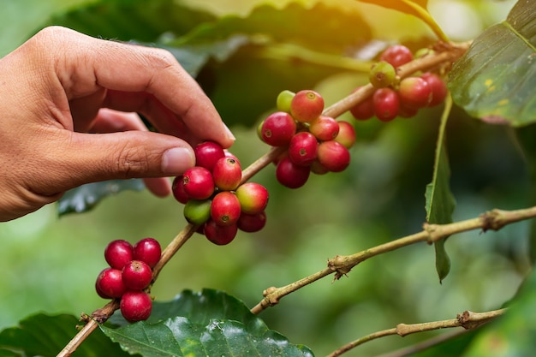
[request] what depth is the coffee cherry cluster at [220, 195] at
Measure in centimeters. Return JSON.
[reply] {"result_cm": 33.1}
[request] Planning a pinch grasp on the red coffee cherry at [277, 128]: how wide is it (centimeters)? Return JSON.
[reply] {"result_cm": 1.3}
